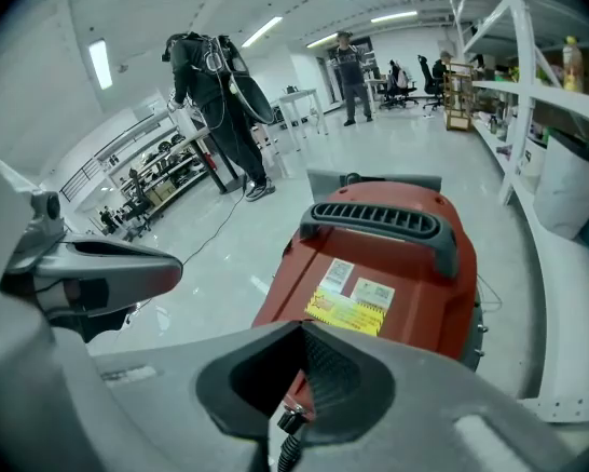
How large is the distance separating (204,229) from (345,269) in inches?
60.23

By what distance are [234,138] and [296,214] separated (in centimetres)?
78.4

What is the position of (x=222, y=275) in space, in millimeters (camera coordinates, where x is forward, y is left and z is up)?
(847, 395, -217)

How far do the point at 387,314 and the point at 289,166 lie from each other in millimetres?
1841

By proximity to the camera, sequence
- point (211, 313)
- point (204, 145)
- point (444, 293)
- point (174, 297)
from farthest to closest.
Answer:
1. point (204, 145)
2. point (174, 297)
3. point (211, 313)
4. point (444, 293)

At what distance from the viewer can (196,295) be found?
0.813m

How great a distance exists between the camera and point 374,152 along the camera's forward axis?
4.294 feet

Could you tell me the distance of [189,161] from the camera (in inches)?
126.36

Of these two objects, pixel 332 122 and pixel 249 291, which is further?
pixel 332 122

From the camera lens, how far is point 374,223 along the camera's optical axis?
11.0 centimetres

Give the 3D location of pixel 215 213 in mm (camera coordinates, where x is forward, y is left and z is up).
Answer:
(1574, 804, 232)

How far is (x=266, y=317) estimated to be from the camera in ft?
0.458

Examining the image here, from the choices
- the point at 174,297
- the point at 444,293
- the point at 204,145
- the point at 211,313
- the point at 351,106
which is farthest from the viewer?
the point at 204,145

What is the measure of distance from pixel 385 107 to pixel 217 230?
471.2cm

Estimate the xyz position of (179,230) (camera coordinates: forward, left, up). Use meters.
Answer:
(1.675, 1.317, 0.069)

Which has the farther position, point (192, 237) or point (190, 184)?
point (190, 184)

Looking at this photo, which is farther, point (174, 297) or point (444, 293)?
point (174, 297)

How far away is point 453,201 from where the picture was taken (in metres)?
0.614

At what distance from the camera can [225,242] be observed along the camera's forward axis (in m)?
1.081

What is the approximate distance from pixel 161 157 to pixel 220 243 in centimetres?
325.4

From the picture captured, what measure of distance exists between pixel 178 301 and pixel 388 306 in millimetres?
1108

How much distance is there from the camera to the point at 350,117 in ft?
8.199

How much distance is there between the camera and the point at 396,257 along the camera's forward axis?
0.118 meters
